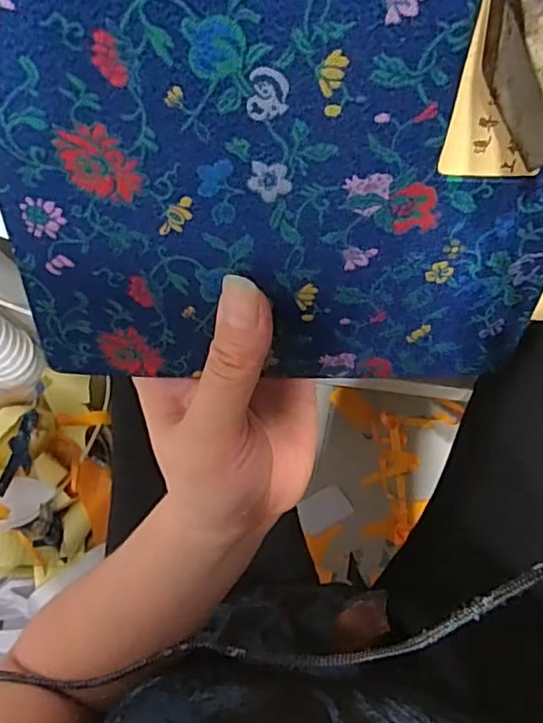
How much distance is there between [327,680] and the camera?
30.6 centimetres

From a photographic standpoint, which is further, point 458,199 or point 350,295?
point 350,295

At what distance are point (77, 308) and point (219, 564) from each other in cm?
13.9

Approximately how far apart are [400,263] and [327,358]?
0.048 metres

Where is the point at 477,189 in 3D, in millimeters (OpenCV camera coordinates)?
(63, -52, 185)

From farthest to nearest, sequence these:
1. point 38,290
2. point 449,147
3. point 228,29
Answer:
point 38,290 > point 449,147 > point 228,29

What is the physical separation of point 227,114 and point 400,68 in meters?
0.047

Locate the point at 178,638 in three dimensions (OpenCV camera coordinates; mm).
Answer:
(-49, 151, 324)

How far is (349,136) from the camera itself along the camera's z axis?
0.560ft

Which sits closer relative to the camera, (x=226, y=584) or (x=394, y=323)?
(x=394, y=323)

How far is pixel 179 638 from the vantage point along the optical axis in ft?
1.066

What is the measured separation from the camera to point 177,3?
0.486ft

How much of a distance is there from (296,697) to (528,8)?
0.294 m

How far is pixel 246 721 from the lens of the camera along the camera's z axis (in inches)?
10.75

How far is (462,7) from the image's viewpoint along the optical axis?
0.149m

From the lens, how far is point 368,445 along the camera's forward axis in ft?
3.586

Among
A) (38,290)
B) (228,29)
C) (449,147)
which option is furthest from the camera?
(38,290)

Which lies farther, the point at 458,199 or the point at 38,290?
the point at 38,290

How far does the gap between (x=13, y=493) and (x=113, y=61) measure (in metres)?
0.756

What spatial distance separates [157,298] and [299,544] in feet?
1.380

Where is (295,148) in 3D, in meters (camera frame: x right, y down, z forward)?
(0.007, -0.059, 0.173)

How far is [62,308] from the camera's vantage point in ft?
0.703

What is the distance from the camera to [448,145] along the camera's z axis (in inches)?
6.90
